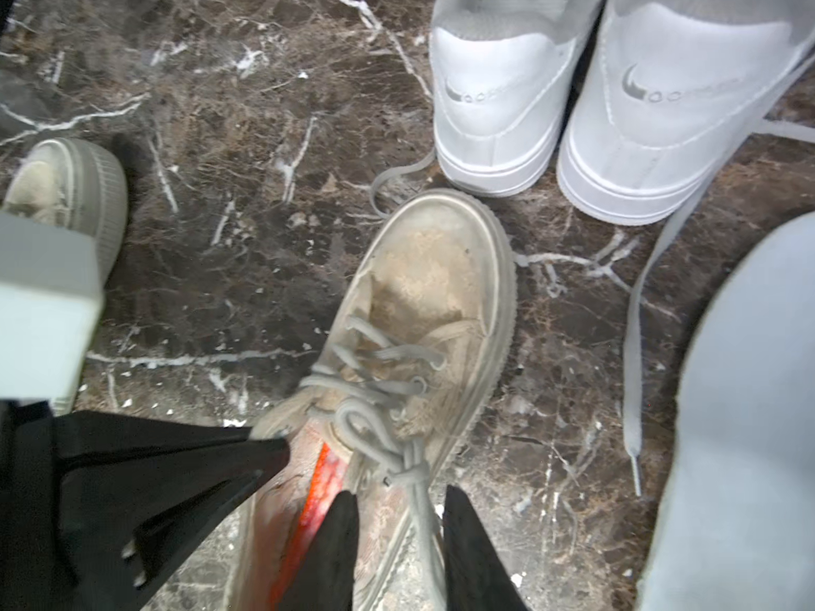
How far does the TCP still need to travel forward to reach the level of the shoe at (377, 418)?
0.049m
